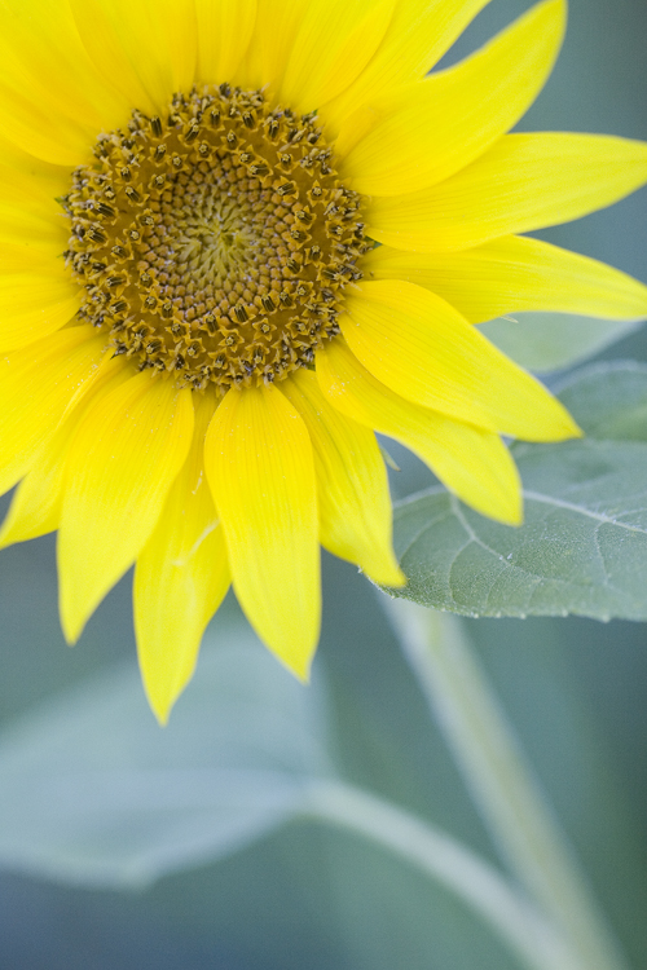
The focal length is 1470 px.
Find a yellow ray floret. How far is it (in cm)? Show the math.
Position in the image: (180, 576)
Endpoints: (159, 718), (208, 395)
Size in the image = √((208 - 159)² + (718 - 395)²) = 327 px
Physical size ≈ 5.3 cm
Distance from the camera = focal length × physical size / size in the image = 1470 × 5.3 / 327 = 23.8 cm
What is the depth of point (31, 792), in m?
0.35
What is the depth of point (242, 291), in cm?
26.6
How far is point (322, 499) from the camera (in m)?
0.24
